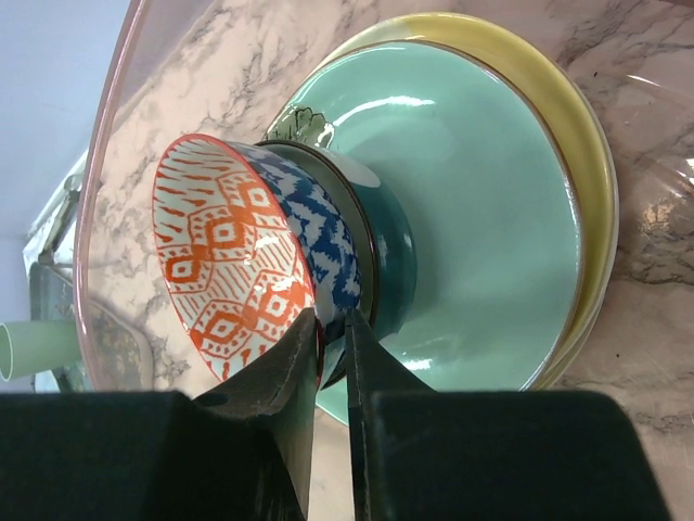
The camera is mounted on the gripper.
For a person standing where the camera is and facing the same way, which hand, left or right, is nearer to the yellowish plate @ <590, 164>?

right

Which side of the frame should the arm head for if it wants to touch the orange-patterned bowl @ <229, 250>: left or right?

left

